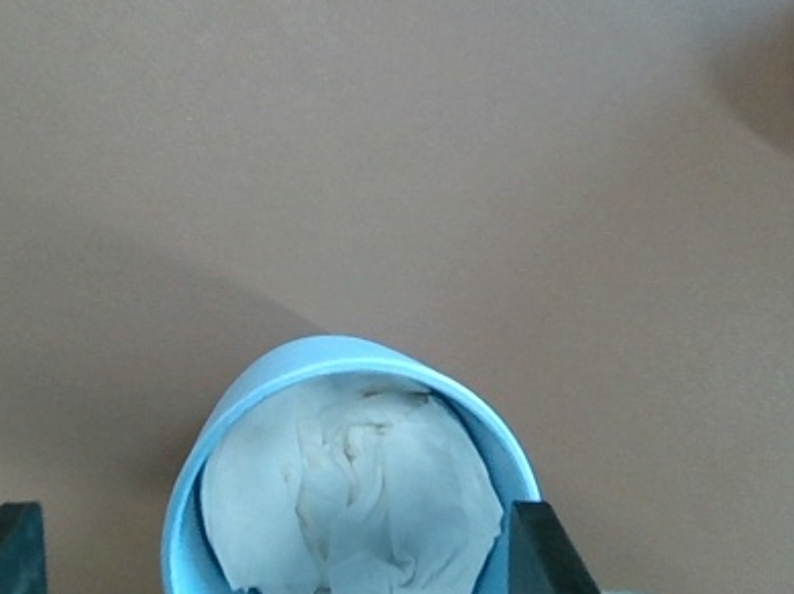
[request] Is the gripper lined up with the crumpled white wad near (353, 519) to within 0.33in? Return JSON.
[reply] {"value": false}
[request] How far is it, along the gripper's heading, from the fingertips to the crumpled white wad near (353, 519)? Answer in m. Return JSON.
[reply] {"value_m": 0.021}
